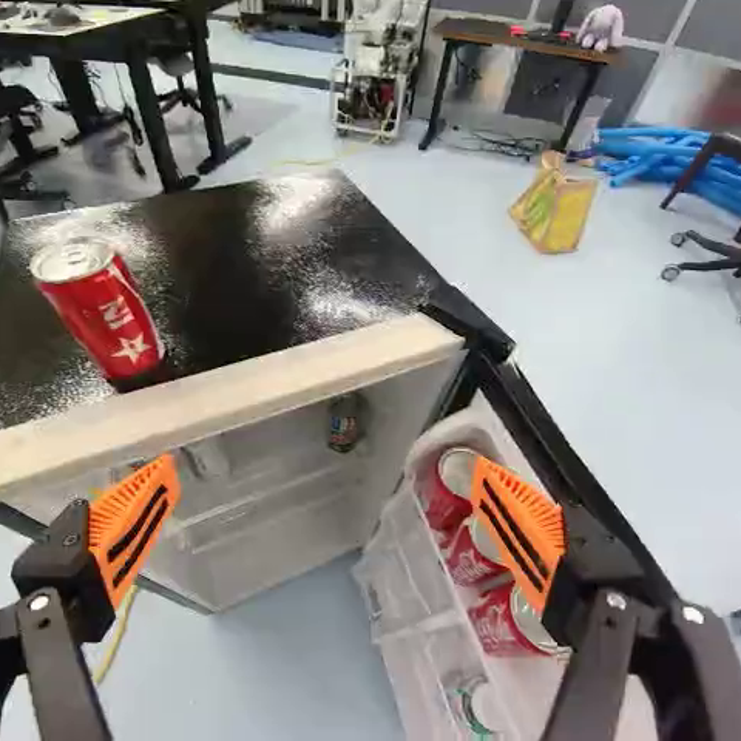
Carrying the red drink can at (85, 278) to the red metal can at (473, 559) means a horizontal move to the right in the frame.
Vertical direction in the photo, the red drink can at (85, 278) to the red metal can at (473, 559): down.
